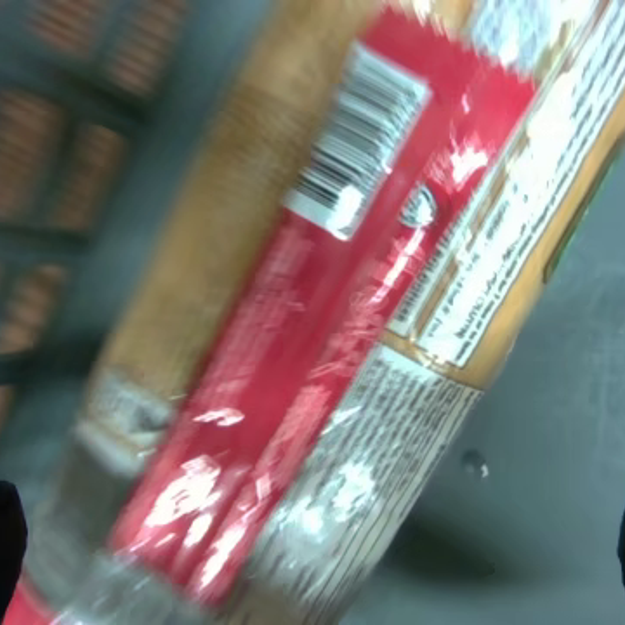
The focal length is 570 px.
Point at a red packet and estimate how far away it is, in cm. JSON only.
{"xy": [433, 105], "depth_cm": 10.4}
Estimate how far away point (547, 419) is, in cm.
14.1
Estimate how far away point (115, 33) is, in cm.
12.2
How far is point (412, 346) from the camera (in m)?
0.11
